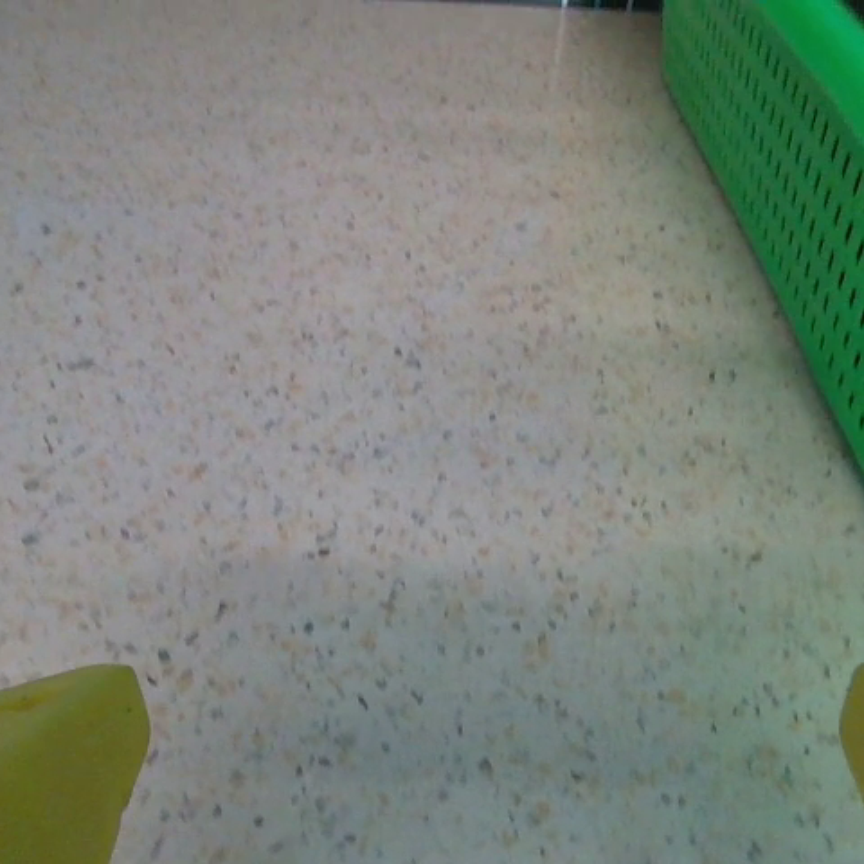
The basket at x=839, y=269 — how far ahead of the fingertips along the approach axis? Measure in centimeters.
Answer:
About 12.1 centimeters
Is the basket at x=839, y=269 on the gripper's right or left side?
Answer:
Right
